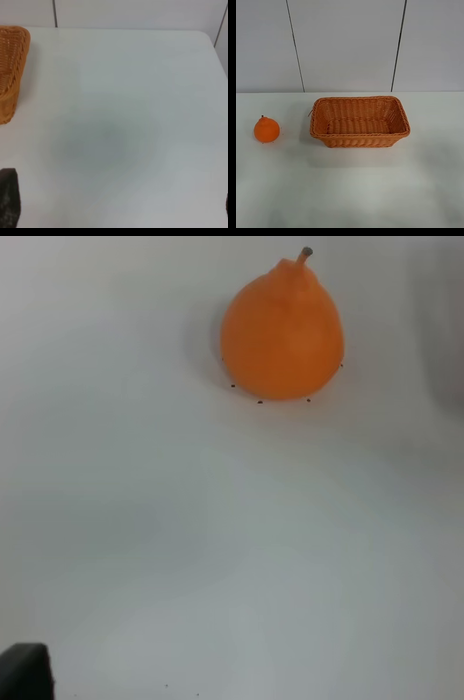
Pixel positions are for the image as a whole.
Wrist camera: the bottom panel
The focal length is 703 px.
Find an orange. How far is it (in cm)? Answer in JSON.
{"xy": [282, 330], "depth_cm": 44.0}
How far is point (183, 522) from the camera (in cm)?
43.5
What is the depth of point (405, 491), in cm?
45.3
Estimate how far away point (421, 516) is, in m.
0.443
